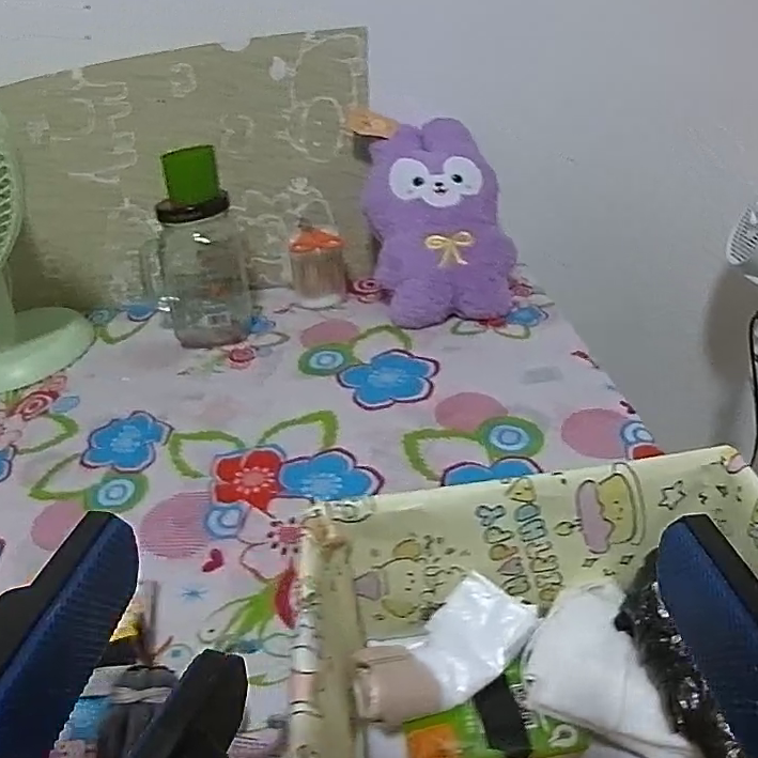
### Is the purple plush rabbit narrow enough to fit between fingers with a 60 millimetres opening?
no

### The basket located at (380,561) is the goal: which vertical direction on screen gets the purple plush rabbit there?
down

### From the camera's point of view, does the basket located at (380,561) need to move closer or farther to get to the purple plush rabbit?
farther

